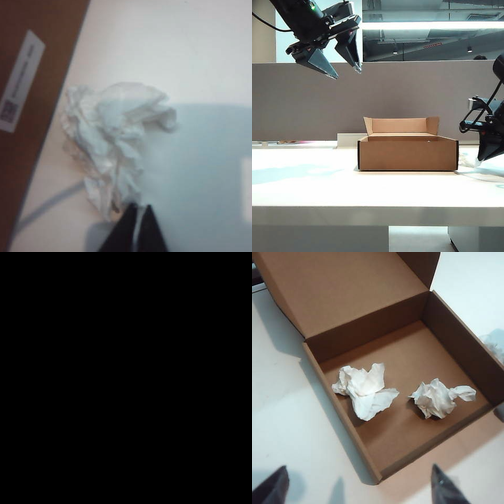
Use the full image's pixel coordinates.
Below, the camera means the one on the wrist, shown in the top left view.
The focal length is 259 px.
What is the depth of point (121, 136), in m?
0.109
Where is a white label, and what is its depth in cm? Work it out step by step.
Position in the image: (18, 81)
Edge pixels: (1, 130), (36, 36)
Apparent size = √((36 − 1)² + (130 − 36)²) = 100 px
Actual size ≈ 4.3 cm
Distance = focal length × actual size ÷ apparent size = 259 × 4.3 ÷ 100 = 11.1 cm
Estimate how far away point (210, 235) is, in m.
0.116
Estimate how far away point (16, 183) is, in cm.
12.2
